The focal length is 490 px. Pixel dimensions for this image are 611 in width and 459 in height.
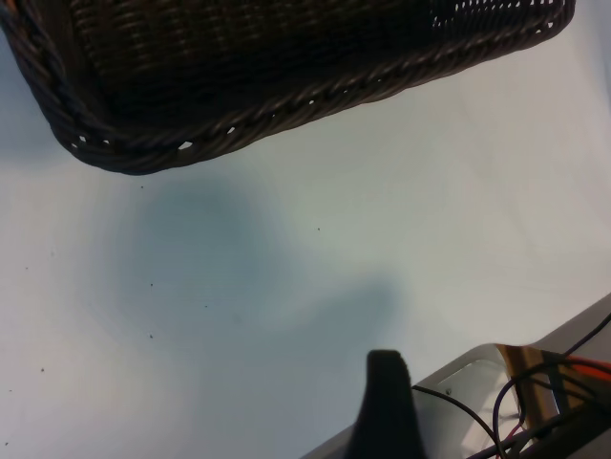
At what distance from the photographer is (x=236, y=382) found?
0.31 meters

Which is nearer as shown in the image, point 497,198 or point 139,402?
point 139,402

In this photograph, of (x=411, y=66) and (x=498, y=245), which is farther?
(x=498, y=245)

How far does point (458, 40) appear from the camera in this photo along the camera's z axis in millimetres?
264

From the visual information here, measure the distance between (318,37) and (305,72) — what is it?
27 mm

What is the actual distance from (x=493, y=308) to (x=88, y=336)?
294mm

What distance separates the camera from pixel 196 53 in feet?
0.98

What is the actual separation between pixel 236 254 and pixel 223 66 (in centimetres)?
11.7

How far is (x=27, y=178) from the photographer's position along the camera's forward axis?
0.885 feet

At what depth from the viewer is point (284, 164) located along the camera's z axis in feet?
1.08

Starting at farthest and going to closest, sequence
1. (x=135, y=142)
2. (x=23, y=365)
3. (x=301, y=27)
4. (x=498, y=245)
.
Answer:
(x=498, y=245), (x=301, y=27), (x=23, y=365), (x=135, y=142)

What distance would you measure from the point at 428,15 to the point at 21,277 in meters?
0.30

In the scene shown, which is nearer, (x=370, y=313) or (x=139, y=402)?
(x=139, y=402)

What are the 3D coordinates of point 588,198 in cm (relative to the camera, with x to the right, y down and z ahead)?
(24.4, -1.5, 44.1)

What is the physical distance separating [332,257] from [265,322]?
6.3cm

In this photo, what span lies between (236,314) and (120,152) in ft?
0.46

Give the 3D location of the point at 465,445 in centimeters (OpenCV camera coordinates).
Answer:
(11.8, 17.6, 38.4)

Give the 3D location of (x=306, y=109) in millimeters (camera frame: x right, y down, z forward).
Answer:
(-3, -52, 243)

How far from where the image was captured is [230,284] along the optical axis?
0.31 meters

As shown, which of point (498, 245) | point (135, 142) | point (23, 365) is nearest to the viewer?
point (135, 142)

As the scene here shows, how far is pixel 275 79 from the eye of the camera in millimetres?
314

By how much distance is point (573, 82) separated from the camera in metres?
0.44

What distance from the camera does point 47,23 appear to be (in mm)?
203
